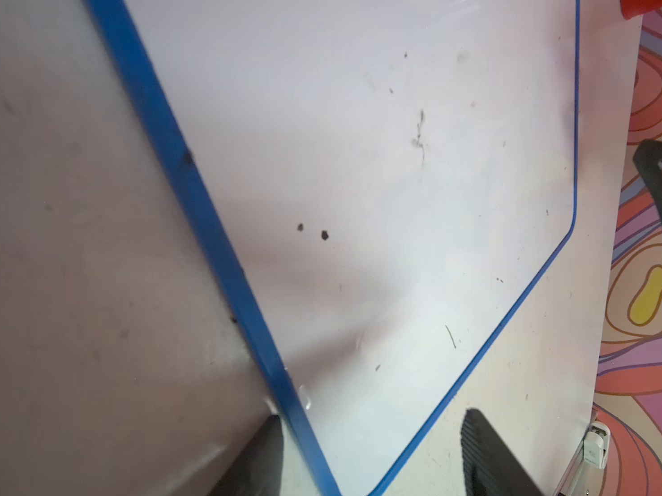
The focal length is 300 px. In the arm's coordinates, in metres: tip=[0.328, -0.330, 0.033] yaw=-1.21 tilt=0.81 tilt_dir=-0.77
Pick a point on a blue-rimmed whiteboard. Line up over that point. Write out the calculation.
Blue-rimmed whiteboard: at (370, 131)
Going straight down, the gripper lands at: (322, 405)
Error right in the image ≈ 0.019 m
Error up in the image ≈ 0.091 m
Image right, in the arm's axes = (cos(yaw), sin(yaw)) = (cos(-1.21), sin(-1.21)) = (0.353, -0.936)
Image up, in the arm's axes = (-sin(yaw), cos(yaw)) = (0.936, 0.353)
Move = error right × image right + error up × image up = 0.019 × (0.353, -0.936) + 0.091 × (0.936, 0.353) = (0.092, 0.014) m
Target = tip + move = (0.328, -0.330) + (0.092, 0.014) = (0.420, -0.316) m
Length of the move = √(0.092² + 0.014²) = 0.093 m
Lined up already (within 0.02 m)? 0.093 ≥ 0.02, so no
